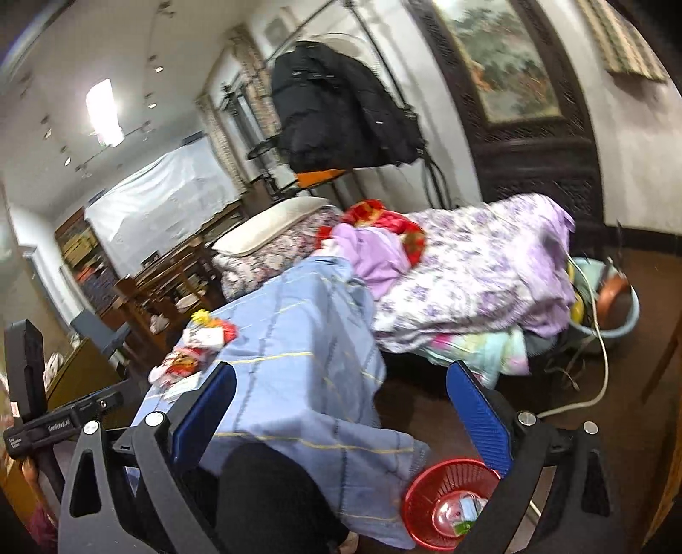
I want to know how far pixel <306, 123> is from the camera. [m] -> 0.846m
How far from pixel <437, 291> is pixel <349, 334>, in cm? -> 23.5cm
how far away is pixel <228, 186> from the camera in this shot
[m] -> 3.172m
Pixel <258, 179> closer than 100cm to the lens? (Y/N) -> N
